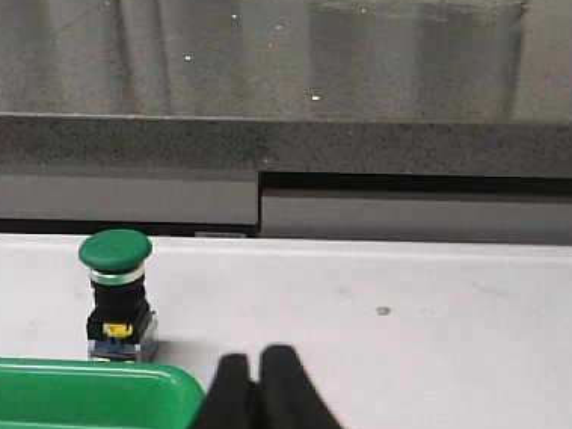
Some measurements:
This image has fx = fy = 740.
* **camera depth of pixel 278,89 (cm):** 57.1
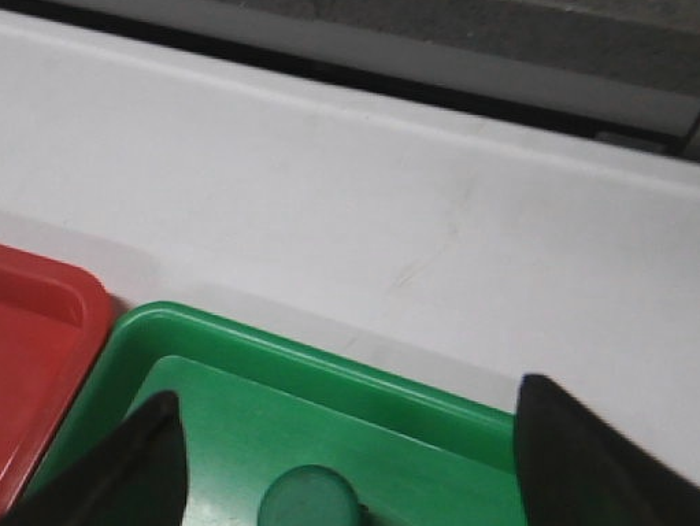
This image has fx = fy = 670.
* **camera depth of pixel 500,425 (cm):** 30.8
